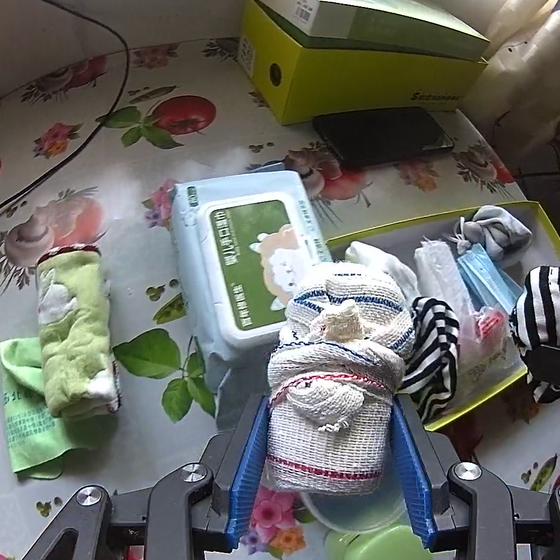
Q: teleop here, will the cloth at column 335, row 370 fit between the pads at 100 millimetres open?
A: yes
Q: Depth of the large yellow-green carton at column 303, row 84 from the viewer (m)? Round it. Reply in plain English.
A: The large yellow-green carton at column 303, row 84 lies at roughly 0.29 metres from the camera.
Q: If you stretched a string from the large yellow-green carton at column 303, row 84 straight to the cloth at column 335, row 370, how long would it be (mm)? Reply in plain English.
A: The straight-line distance between the large yellow-green carton at column 303, row 84 and the cloth at column 335, row 370 is 298 millimetres.
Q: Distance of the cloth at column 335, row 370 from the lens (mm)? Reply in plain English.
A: From the lens, the cloth at column 335, row 370 is about 105 millimetres away.
